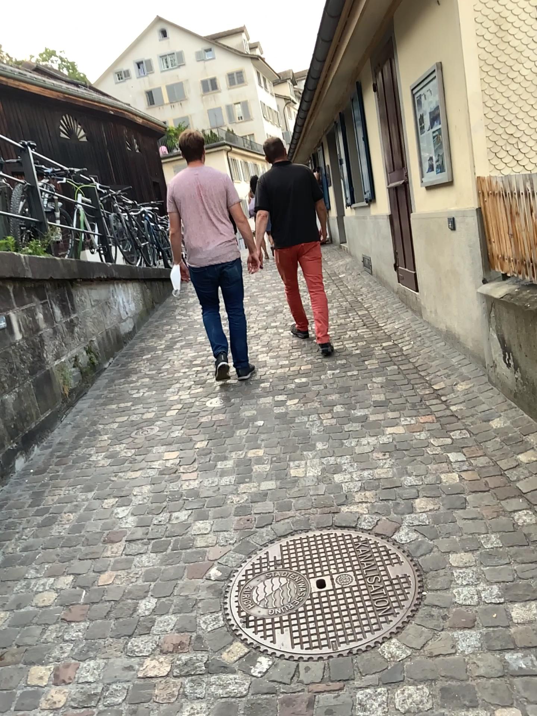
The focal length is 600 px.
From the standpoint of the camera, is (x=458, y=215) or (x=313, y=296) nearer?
(x=458, y=215)

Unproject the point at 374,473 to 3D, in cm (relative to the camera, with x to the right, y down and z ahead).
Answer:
(52, 58, 294)

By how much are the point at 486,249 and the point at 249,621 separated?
243 cm

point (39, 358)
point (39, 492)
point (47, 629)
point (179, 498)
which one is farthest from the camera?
point (39, 358)

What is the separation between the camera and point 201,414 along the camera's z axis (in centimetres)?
410

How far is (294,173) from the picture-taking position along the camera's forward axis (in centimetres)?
495

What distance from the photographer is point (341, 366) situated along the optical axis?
15.1 ft

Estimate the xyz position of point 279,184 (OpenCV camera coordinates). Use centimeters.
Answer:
(8, -140, 488)

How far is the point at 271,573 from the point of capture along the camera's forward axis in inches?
91.9

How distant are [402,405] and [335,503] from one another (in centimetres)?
114

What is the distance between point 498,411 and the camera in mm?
3346

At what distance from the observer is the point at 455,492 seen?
2652 millimetres

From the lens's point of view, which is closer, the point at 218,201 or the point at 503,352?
the point at 503,352

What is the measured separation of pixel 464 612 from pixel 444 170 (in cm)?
286

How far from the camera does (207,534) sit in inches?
105

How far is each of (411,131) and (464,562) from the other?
11.7 feet

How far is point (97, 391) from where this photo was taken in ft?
16.2

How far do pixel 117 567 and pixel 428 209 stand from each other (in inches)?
130

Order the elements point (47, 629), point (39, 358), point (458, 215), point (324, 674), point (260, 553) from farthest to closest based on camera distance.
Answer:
point (39, 358)
point (458, 215)
point (260, 553)
point (47, 629)
point (324, 674)

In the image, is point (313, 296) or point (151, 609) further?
point (313, 296)

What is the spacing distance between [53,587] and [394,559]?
1.39 metres

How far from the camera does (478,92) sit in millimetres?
3326

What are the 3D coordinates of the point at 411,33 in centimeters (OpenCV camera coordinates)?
(102, -233, 431)
